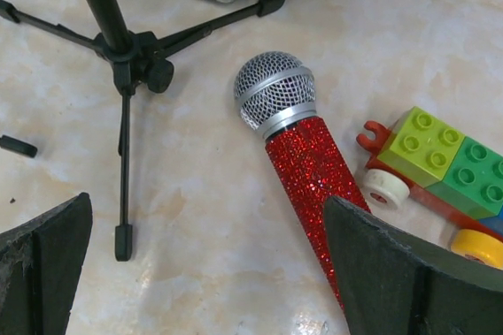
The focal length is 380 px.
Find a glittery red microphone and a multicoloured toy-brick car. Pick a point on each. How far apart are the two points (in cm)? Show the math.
Glittery red microphone: pixel (275, 90), depth ≈ 21.7 cm
Multicoloured toy-brick car: pixel (431, 165), depth ≈ 20.3 cm
Gap in the image plane ≈ 9.1 cm
Depth gap = 21.7 - 20.3 = 1.4 cm
Straight-line distance = √(gap in the image plane² + depth gap²) = √(9.1² + 1.4²) = 9.2 cm
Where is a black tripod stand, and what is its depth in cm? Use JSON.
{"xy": [137, 53], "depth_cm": 23.1}
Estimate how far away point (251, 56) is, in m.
0.279
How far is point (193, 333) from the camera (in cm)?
22.4
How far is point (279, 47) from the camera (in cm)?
28.1
